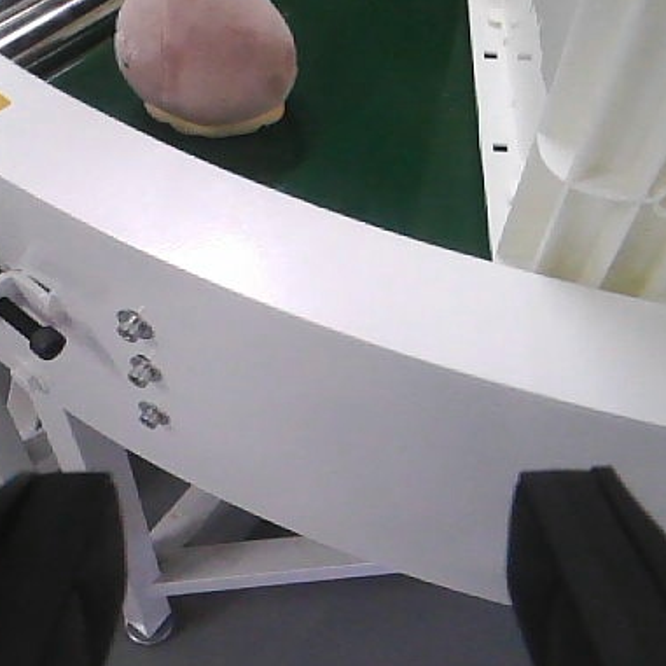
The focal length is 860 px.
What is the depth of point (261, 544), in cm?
107.4
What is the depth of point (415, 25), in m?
0.520
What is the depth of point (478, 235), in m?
0.424
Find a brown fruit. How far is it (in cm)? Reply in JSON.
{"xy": [208, 41], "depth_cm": 41.2}
